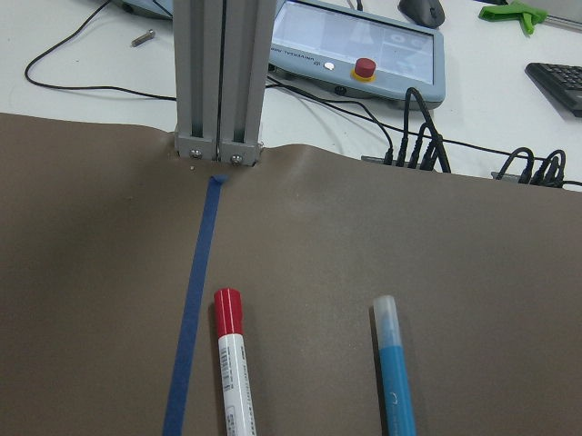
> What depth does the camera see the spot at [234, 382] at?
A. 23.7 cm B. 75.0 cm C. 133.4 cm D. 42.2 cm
A
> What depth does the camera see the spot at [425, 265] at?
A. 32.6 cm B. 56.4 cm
A
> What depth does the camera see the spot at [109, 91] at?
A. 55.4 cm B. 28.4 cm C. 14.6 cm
A
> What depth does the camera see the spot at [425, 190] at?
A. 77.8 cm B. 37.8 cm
B
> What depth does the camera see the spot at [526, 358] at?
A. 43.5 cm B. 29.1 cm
B
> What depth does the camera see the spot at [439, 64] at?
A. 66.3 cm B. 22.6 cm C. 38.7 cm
A
